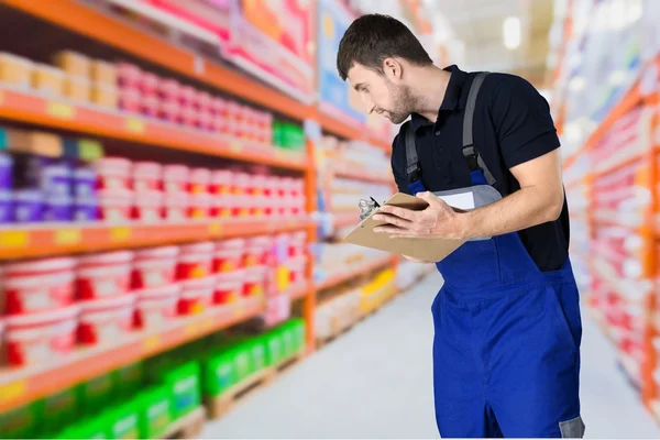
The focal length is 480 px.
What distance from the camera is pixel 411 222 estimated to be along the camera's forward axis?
3.46 feet

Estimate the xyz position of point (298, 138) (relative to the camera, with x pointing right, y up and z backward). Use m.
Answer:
(-0.24, 0.63, -3.75)

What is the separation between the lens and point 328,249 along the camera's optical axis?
14.0 feet

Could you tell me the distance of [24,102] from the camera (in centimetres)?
165

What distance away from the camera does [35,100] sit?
1.69 meters

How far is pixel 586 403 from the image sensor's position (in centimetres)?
292

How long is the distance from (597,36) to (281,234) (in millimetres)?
3371

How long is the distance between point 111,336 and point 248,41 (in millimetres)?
1752

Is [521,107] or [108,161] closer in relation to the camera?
[521,107]

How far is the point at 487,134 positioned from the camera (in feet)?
3.93

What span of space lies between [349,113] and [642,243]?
2.81 meters

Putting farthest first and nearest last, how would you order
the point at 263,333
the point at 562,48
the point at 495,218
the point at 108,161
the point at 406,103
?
the point at 562,48 → the point at 263,333 → the point at 108,161 → the point at 406,103 → the point at 495,218

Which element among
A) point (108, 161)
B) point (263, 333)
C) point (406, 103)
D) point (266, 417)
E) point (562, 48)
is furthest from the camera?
point (562, 48)

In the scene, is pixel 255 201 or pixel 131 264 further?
pixel 255 201

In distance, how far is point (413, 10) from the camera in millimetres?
6289

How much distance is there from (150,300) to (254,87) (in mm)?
1523

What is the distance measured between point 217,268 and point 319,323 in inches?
55.7

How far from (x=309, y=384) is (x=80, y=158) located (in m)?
2.03

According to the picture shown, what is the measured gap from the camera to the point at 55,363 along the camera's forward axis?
180cm

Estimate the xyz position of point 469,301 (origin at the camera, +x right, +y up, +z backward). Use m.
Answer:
(0.38, -0.22, -1.33)

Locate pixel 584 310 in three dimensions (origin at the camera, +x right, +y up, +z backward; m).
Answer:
(3.05, -1.09, -5.79)

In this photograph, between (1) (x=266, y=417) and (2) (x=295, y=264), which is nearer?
(1) (x=266, y=417)

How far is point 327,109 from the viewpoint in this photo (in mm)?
4254
